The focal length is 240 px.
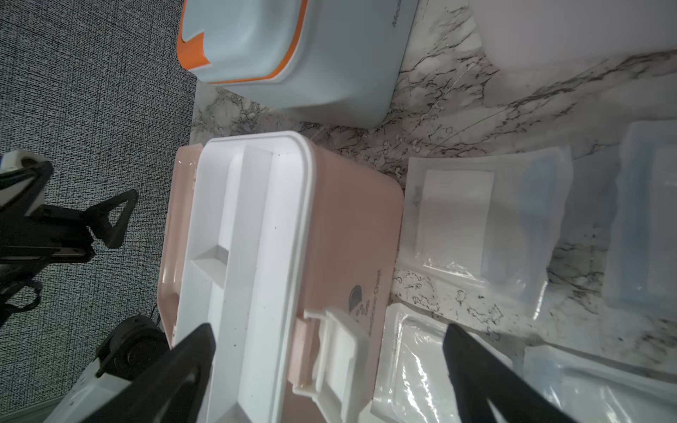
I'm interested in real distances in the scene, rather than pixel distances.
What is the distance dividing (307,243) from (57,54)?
0.74m

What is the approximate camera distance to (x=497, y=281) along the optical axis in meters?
0.17

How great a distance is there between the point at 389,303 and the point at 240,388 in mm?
144

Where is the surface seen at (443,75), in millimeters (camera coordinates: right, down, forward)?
(102, -108, 211)

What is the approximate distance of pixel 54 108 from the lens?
0.50 m

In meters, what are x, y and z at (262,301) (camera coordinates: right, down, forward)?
(-0.052, 0.069, 0.183)

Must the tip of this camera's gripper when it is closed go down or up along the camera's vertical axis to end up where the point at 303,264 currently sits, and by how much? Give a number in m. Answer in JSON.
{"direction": "up", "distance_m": 0.020}

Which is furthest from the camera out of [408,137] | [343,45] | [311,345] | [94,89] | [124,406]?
[94,89]

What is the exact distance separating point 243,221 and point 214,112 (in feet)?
1.50

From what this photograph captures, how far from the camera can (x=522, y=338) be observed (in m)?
0.16

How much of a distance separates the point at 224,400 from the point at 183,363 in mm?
149

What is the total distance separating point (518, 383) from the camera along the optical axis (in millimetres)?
64

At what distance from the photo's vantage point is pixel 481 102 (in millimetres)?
189

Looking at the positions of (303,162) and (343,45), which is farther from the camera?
(343,45)

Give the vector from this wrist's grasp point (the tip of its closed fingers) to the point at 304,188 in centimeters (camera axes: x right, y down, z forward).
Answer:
(-1.5, -5.9, 3.5)

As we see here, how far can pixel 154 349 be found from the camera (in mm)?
376

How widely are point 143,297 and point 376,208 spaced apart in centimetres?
76.3

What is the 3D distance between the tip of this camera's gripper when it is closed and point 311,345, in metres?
0.04

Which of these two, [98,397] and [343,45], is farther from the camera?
[98,397]

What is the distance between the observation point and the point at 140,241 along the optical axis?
639mm

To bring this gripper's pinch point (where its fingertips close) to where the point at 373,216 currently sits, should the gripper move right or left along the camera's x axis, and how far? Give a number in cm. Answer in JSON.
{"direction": "right", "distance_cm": 3.4}

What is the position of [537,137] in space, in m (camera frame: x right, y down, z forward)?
(0.145, -0.044, 0.164)

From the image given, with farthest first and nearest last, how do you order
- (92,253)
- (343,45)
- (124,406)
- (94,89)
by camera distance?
(94,89) > (92,253) > (343,45) > (124,406)

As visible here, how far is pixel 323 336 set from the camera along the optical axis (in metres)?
0.13

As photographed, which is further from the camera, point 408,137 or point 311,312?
point 408,137

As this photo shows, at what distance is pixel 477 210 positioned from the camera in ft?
0.60

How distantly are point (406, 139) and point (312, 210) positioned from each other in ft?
0.47
